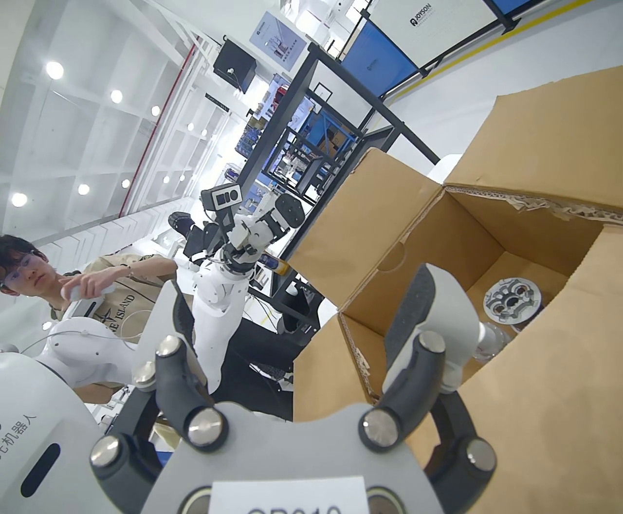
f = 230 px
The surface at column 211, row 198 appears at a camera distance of 393 millimetres.
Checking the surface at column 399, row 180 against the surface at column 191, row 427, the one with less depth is the surface at column 191, row 427.
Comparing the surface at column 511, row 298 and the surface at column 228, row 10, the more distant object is the surface at column 228, row 10.
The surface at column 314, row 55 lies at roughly 623 millimetres from the camera.
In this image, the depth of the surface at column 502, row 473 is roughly 133 millimetres.
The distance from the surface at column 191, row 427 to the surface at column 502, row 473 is 191 millimetres.
